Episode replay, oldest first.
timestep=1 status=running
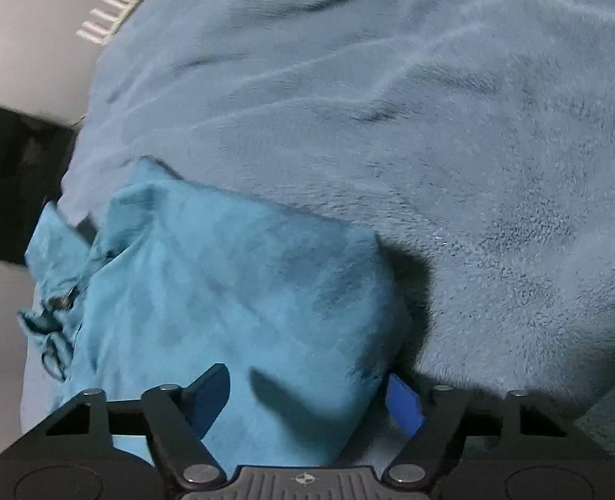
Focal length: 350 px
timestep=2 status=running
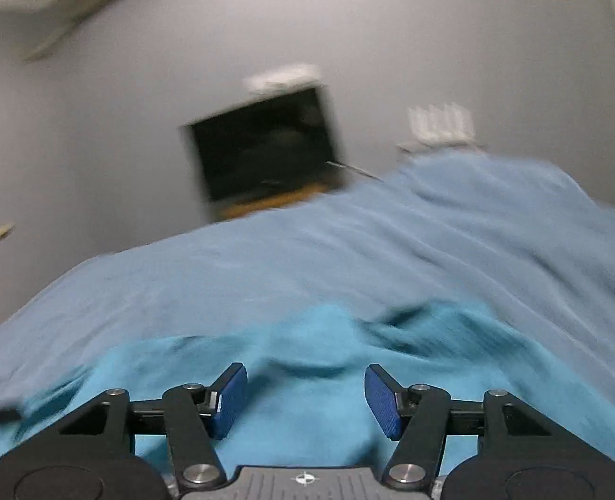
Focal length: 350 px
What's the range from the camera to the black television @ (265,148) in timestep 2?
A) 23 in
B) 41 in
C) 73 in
C
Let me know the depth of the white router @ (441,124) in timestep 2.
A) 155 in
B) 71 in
B
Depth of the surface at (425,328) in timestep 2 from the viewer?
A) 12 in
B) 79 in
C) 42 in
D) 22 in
A
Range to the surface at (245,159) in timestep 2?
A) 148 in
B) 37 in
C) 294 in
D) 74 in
D
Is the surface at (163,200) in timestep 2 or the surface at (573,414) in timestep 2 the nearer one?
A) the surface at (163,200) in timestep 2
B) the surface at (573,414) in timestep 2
B
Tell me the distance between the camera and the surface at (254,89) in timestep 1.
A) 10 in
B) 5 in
A
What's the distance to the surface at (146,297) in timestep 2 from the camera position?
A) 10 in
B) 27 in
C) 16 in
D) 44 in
B
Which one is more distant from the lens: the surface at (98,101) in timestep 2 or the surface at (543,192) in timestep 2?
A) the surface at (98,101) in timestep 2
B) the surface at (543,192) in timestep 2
A
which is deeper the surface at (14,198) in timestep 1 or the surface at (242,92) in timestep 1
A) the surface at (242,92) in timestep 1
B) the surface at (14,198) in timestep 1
B
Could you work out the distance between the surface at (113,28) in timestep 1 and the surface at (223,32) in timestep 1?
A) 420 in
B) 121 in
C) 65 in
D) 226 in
C
